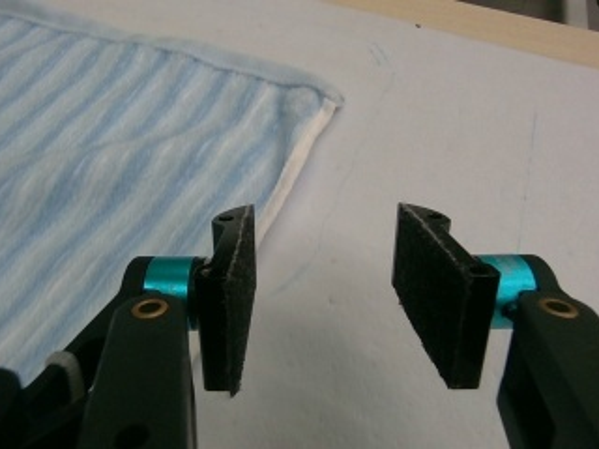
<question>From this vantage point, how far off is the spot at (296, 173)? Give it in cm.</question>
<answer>17.6 cm</answer>
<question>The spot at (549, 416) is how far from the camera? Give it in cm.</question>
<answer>6.3 cm</answer>
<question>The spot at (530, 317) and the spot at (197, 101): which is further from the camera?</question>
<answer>the spot at (197, 101)</answer>
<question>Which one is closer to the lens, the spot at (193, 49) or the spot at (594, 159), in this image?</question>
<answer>the spot at (594, 159)</answer>
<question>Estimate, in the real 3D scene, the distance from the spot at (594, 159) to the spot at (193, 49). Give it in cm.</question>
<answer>20.5 cm</answer>
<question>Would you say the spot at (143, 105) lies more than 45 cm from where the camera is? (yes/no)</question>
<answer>no</answer>
